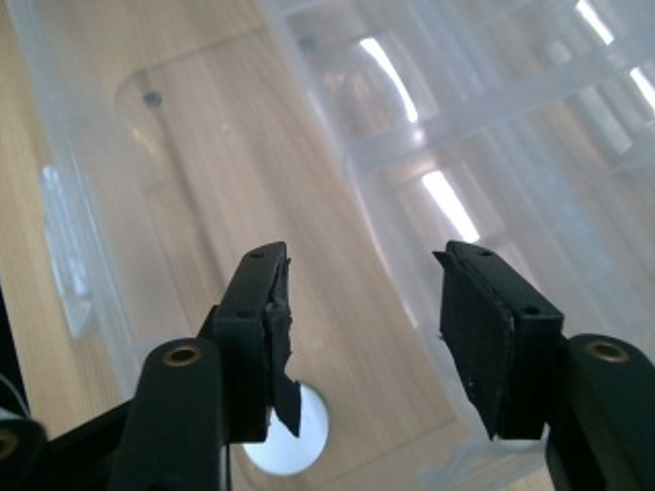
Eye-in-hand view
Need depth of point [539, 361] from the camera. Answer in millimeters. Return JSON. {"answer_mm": 71}
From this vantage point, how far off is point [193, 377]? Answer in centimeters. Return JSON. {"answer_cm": 6.3}
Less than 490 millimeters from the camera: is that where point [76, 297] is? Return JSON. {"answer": true}
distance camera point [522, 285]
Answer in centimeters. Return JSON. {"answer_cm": 8.0}
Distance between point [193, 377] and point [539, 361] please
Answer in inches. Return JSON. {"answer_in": 2.1}
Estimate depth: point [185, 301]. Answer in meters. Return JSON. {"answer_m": 0.275}
